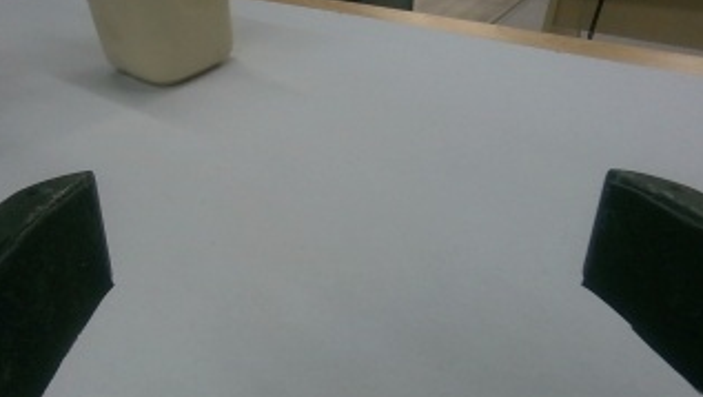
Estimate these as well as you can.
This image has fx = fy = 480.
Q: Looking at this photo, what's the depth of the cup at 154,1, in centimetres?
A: 30.2 cm, roughly.
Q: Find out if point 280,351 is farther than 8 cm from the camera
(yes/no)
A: Yes.
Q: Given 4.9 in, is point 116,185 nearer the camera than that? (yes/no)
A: No.
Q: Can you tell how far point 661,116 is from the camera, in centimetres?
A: Roughly 30.5 cm.
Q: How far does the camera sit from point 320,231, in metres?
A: Its depth is about 0.221 m.
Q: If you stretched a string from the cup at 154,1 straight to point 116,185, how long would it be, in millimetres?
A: Close to 132 mm.
